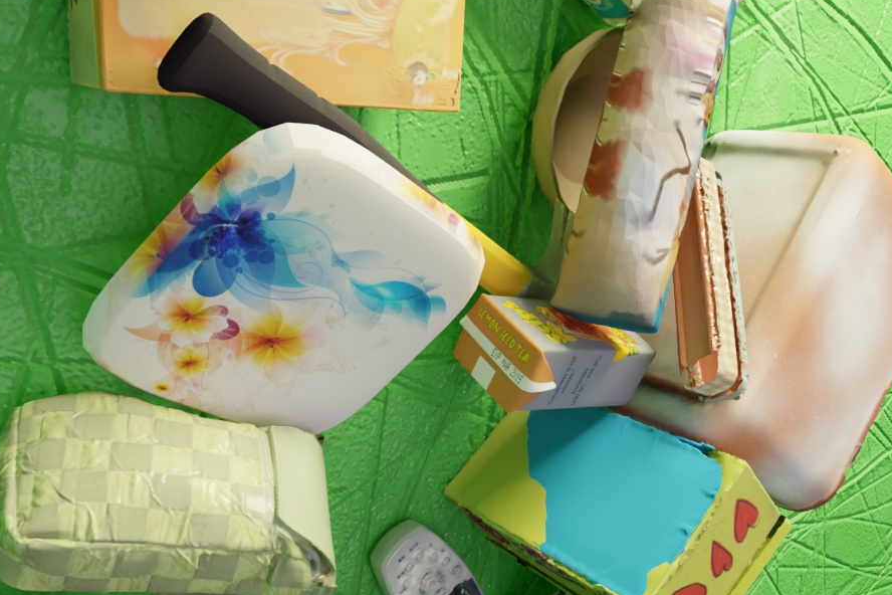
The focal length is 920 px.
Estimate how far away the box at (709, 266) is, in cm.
63.5
